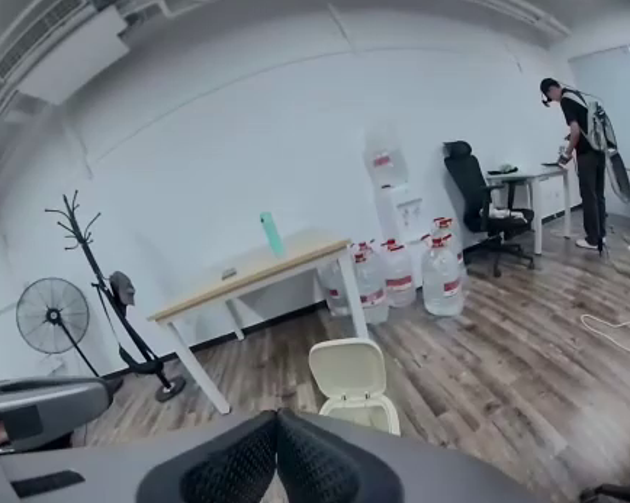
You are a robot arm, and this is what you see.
Report the depth value at pixel [73, 318]. 149 cm
what depth is pixel [108, 434] at 92 cm
Would you say pixel [83, 366] is behind pixel [113, 419], depth-wise, from the camera's view? yes
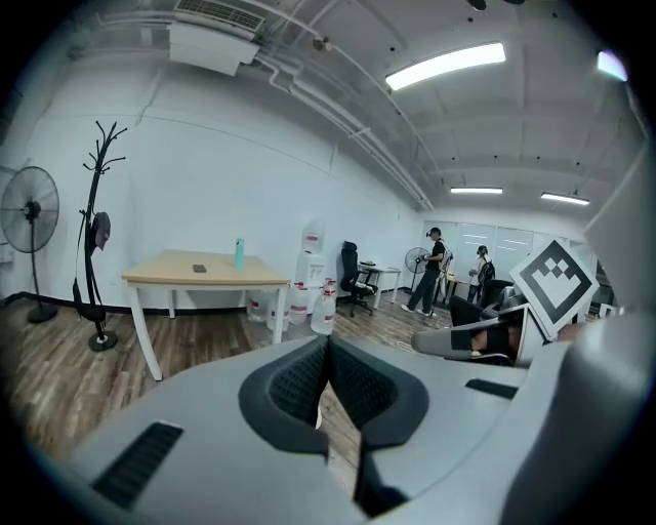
Report the depth value at pixel [358, 334]. 199 cm
what depth is pixel [369, 309] at 279 cm
Would you say pixel [350, 198] is behind pixel [258, 229], depth-wise, from the camera's view? yes
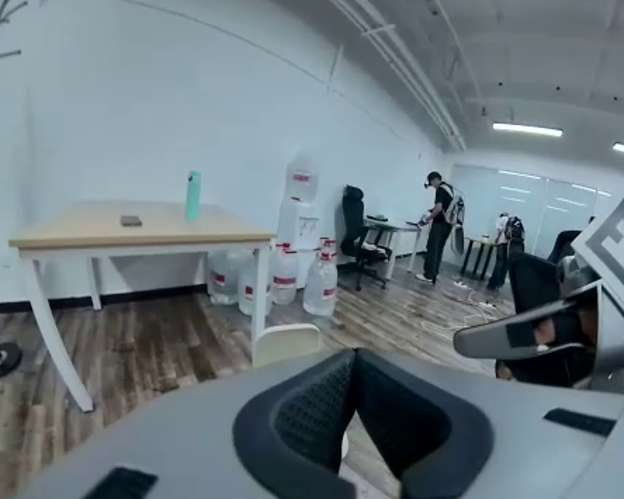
Report the depth value at pixel [530, 225]. 334 cm
what depth is pixel [390, 76] at 270 cm
Would you say pixel [404, 352] is behind pixel [378, 103], depth-wise, from the camera's view? no
